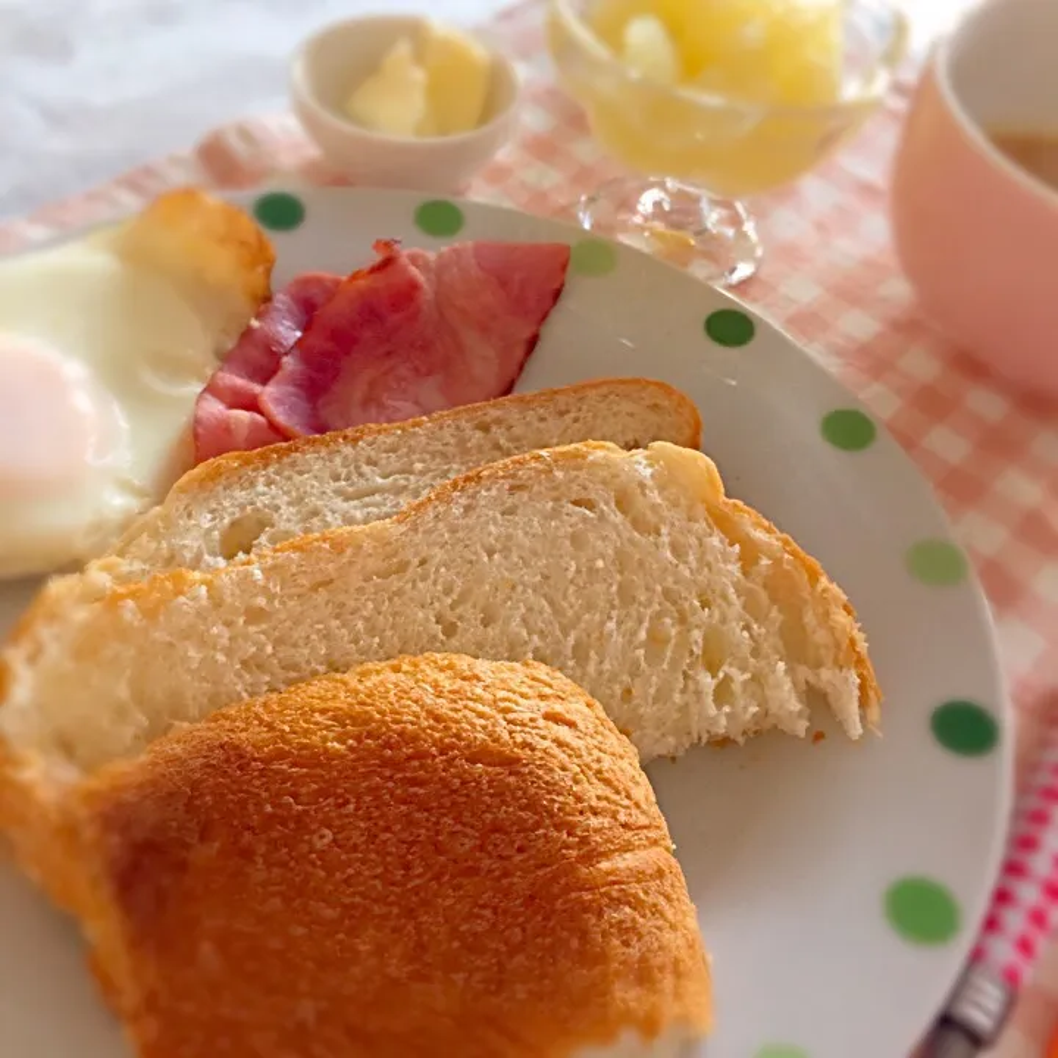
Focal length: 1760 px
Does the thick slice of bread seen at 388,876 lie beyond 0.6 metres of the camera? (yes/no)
no
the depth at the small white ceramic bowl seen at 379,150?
45 centimetres
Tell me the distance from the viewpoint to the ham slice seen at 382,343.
41 centimetres
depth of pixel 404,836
31 centimetres
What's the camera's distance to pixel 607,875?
31 centimetres
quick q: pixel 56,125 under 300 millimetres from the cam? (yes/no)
no
